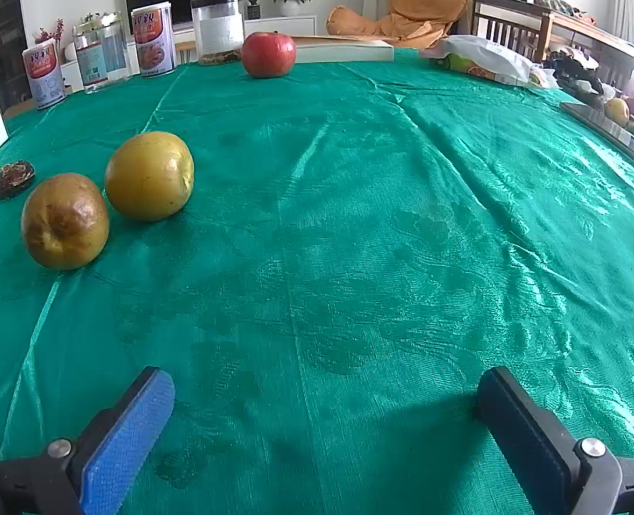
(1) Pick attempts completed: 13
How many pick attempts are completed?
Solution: 13 attempts
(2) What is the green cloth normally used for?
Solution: It is used to cover and protect a table.
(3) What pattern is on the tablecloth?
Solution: A tone-on-tone leafy or floral pattern.
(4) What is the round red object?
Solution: An apple.
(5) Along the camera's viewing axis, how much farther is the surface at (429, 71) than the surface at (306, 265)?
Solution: 10.8 inches more distance.
